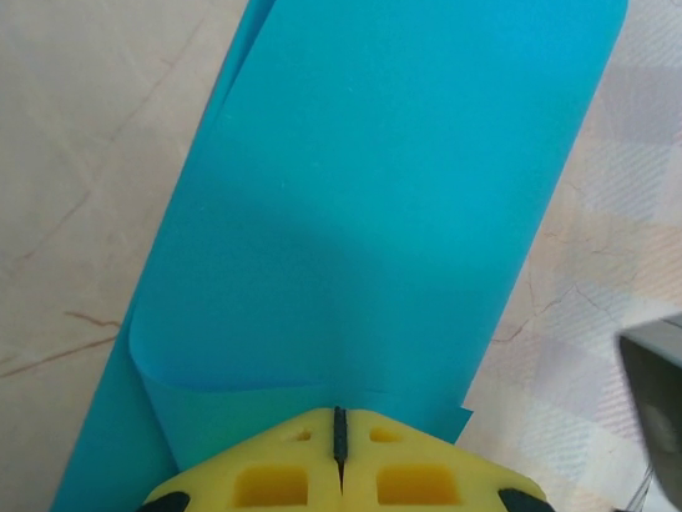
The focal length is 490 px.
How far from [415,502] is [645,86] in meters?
0.188

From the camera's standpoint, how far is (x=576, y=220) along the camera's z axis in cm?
16.9

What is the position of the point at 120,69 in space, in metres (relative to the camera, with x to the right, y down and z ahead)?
(-0.024, -0.020, 0.052)

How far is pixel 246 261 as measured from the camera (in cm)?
7.0

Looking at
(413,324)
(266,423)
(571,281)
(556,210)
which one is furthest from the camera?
(571,281)

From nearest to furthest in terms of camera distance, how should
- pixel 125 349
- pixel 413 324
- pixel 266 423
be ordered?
pixel 125 349 → pixel 266 423 → pixel 413 324

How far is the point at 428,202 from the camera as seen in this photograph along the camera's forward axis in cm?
10.0

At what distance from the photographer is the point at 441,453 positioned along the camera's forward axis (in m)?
0.072

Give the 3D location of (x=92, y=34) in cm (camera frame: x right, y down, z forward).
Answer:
(-2.5, -2.3, 4.9)

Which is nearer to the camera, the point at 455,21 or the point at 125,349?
the point at 125,349

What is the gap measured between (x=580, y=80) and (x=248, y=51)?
0.380 ft

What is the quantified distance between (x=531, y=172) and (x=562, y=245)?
4.4 centimetres

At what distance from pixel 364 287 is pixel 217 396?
3.3 centimetres

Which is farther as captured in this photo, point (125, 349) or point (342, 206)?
point (342, 206)

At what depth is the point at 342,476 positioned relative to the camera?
66 mm

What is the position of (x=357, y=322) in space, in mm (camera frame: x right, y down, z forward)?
(3, 13, 92)

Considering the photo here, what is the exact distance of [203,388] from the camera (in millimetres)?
70

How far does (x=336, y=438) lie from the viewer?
0.250ft

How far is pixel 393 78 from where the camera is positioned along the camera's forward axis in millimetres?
83

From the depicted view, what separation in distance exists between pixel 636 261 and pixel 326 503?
0.247 m

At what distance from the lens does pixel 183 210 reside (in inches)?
2.42

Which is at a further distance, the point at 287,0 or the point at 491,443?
the point at 491,443
